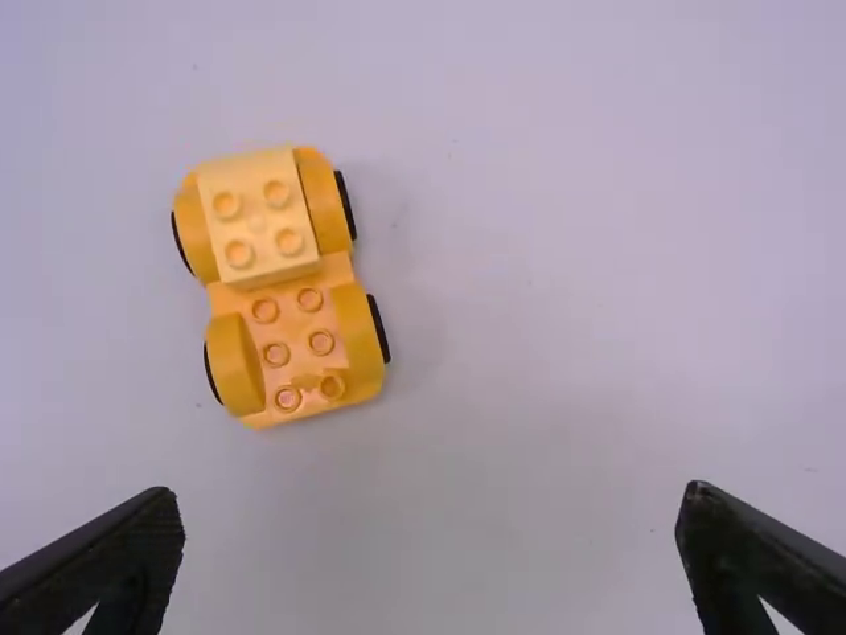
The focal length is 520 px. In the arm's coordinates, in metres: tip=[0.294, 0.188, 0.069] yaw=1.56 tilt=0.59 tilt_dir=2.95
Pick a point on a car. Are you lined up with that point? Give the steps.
Car: at (280, 283)
Spot straight below the gripper: (396, 449)
Gap right in the picture ~ -0.042 m
Gap up in the picture ~ 0.061 m
Picture right, in the arm's axes = (cos(yaw), sin(yaw)) = (cos(1.56), sin(1.56)) = (0.011, 1.000)
Picture up, in the arm's axes = (-sin(yaw), cos(yaw)) = (-1.000, 0.011)
Move = gap right * picture right + gap up * picture up = -0.042 * (0.011, 1.000) + 0.061 * (-1.000, 0.011) = (-0.061, -0.041) m
Target = tip + move = (0.294, 0.188) + (-0.061, -0.041) = (0.233, 0.147) m
Distance to move = sqrt((-0.061)**2 + (-0.041)**2) = 0.073 m
Lined up (within 0.02 m)? 0.073 >= 0.02, so no
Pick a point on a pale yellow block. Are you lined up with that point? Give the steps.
Pale yellow block: at (261, 218)
Spot straight below the gripper: (396, 449)
Gap right in the picture ~ -0.045 m
Gap up in the picture ~ 0.078 m
Picture right, in the arm's axes = (cos(yaw), sin(yaw)) = (cos(1.56), sin(1.56)) = (0.011, 1.000)
Picture up, in the arm's axes = (-sin(yaw), cos(yaw)) = (-1.000, 0.011)
Move = gap right * picture right + gap up * picture up = -0.045 * (0.011, 1.000) + 0.078 * (-1.000, 0.011) = (-0.078, -0.044) m
Target = tip + move = (0.294, 0.188) + (-0.078, -0.044) = (0.216, 0.144) m
Distance to move = sqrt((-0.078)**2 + (-0.044)**2) = 0.090 m
Lined up (within 0.02 m)? 0.090 >= 0.02, so no
